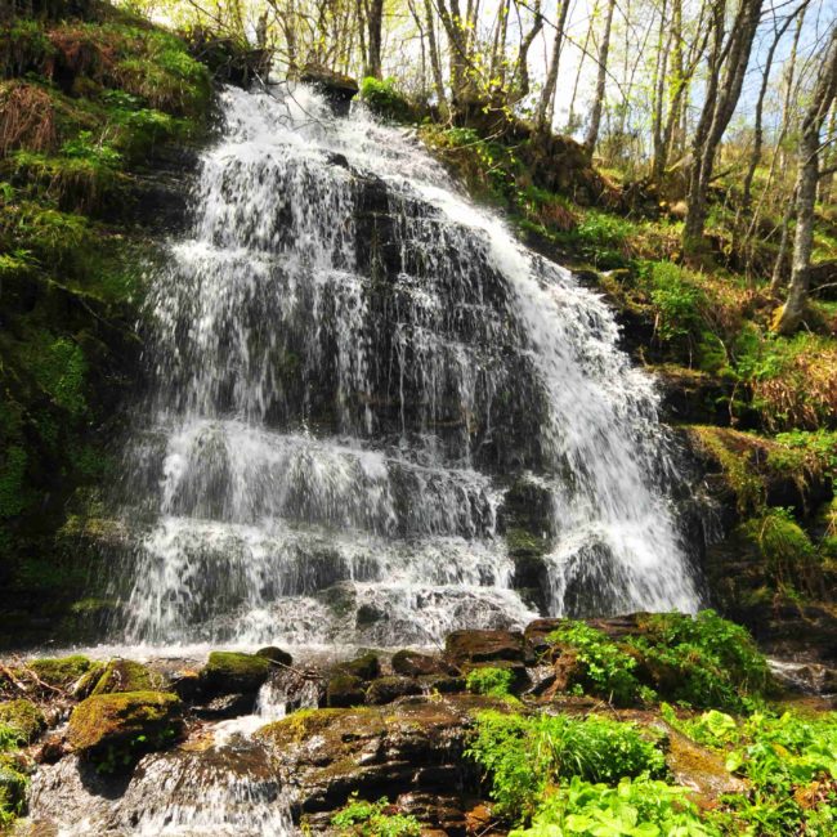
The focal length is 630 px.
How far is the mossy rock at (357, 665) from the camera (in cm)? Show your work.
Edge pixels: (338, 666), (380, 666)
Real size ~ 36.1 cm
Apparent size = 380 - 338 = 42 px
Depth = focal length * real size / apparent size = 630 * 36.1 / 42 = 541.5 cm
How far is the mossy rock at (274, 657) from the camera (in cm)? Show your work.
Edge pixels: (258, 649), (292, 665)
Real size ~ 32.1 cm
Apparent size = sqrt((292 - 258)**2 + (665 - 649)**2) = 38 px
Depth = focal length * real size / apparent size = 630 * 32.1 / 38 = 532.2 cm
